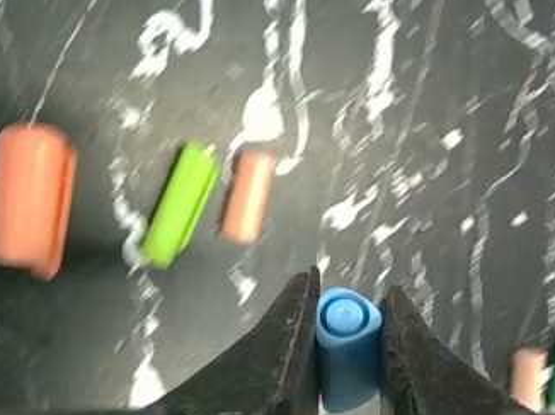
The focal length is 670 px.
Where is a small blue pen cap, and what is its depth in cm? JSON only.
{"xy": [349, 322], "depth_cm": 12.3}
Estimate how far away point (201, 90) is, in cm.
23.1
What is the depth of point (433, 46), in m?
0.27
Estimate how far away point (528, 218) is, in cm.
29.2
